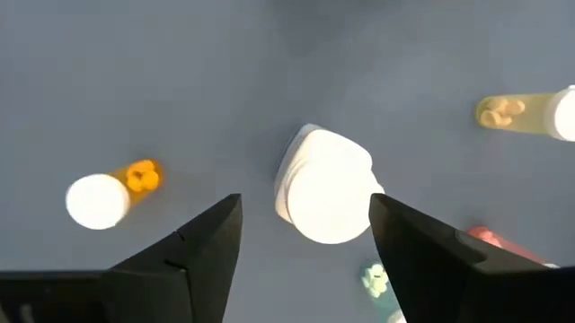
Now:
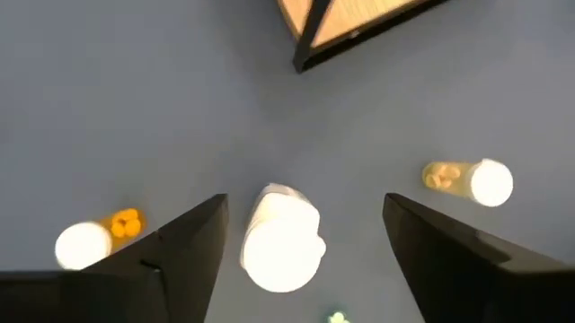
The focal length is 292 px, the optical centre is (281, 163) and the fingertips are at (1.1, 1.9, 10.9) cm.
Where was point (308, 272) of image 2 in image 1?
[361, 222]
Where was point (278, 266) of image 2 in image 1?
[328, 216]
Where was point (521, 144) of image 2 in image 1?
out of view
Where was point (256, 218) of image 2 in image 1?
[299, 159]
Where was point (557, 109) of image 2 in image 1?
out of view
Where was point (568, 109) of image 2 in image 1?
out of view
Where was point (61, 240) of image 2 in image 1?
[72, 193]
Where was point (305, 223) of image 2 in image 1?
[353, 165]
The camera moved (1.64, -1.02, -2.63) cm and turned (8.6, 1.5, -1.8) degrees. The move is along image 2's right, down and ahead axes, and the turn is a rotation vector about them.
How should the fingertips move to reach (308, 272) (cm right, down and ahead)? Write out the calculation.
In image 1: (361, 222)
Lens distortion: small
Without the rotation = (361, 222) rotated by (-8.6, -1.5, 1.8) degrees = (353, 271)
Disparity in x = 353 - 308 = 45 px
Pixels from centre = 353 - 281 = 72 px
Depth = (focal length * move right - pixels from centre * move ahead) / disparity = (292 * 1.64 - 72 * (-2.63)) / 45 = (478.88 - (-189.36)) / 45 = 668.24 / 45 = 14.8 cm
Right of the camera = (x - centre x) * depth / focal length = (308 - 281) * 14.8 / 292 = 1.4 cm
Down from the camera = (y - centre y) * depth / focal length = (272 - 163) * 14.8 / 292 = 5.5 cm
From the fingertips = (right, down, depth) - fingertips = (1.4, 5.5, 14.8) - (1.1, 1.9, 10.9) = (0.3, 3.6, 3.9) cm
Between the fingers? no
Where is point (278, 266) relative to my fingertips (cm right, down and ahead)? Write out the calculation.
In image 1: (328, 216)
Lens distortion: small
Without the rotation = (328, 216) rotated by (-8.6, -1.5, 1.8) degrees = (319, 264)
Disparity in x = 319 - 278 = 41 px
Pixels from centre = 319 - 281 = 38 px
Depth = (focal length * move right - pixels from centre * move ahead) / disparity = (292 * 1.64 - 38 * (-2.63)) / 41 = (478.88 - (-99.94)) / 41 = 578.82 / 41 = 14.1 cm
Right of the camera = (x - centre x) * depth / focal length = (278 - 281) * 14.1 / 292 = -0.1 cm
Down from the camera = (y - centre y) * depth / focal length = (266 - 163) * 14.1 / 292 = 5.0 cm
From the fingertips = (right, down, depth) - fingertips = (-0.1, 5.0, 14.1) - (1.1, 1.9, 10.9) = (-1.2, 3.1, 3.2) cm
Between the fingers? no
